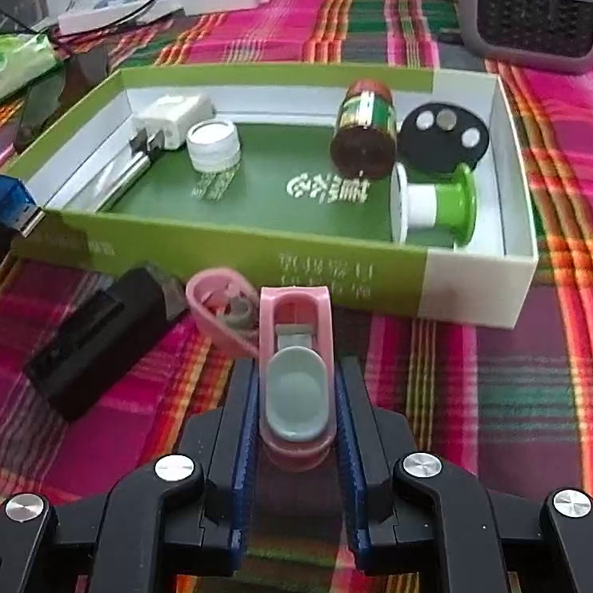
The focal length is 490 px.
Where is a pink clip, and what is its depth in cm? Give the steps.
Location: (215, 286)
Edge pixels: (223, 269), (223, 351)
Apparent span = 351 − 269 = 82 px
Real span ≈ 3.0 cm
Distance from the camera = focal length × real span / apparent span = 490 × 3.0 / 82 = 17.9 cm
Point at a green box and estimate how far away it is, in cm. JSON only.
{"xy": [478, 283], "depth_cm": 15.6}
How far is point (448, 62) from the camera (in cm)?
33.7
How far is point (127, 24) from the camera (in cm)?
50.5
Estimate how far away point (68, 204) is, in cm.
23.3
